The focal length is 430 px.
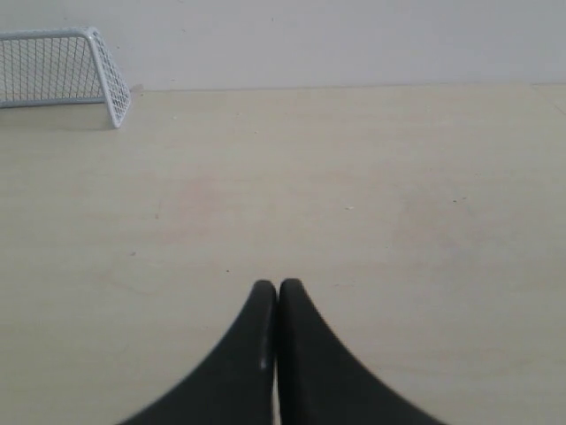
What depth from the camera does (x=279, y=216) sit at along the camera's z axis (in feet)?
1.37

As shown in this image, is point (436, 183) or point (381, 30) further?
point (381, 30)

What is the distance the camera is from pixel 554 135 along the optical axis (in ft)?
1.73

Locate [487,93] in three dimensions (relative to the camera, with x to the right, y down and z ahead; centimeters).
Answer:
(29.5, -14.5, 63.1)

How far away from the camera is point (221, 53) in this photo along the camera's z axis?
24.81 inches

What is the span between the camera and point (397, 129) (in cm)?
55.1

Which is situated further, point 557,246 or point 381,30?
point 381,30

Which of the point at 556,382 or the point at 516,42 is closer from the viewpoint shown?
the point at 556,382

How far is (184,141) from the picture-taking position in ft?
1.78

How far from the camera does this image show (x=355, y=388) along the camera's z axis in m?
0.07

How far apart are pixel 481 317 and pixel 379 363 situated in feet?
0.29

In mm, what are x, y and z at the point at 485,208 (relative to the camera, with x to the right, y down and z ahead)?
(194, 13, 420)

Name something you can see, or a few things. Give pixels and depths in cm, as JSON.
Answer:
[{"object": "goal", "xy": [55, 67], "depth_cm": 59.8}]

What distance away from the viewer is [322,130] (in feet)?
1.82

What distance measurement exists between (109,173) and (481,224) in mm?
388

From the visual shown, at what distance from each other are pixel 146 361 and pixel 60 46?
0.46 metres

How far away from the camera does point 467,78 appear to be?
0.65 m

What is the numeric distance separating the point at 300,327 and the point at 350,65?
0.60m
